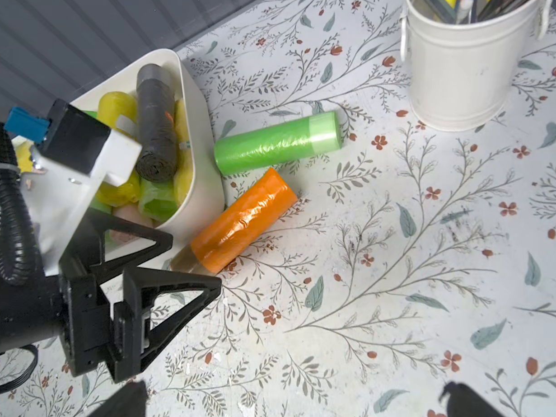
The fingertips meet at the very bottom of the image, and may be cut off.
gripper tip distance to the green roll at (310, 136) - 26.6 centimeters
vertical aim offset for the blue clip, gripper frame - up by 6.1 centimeters
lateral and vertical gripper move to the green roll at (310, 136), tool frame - right by 1.0 centimeters, up by 2.6 centimeters
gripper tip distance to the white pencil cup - 25.5 centimeters
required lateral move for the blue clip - left
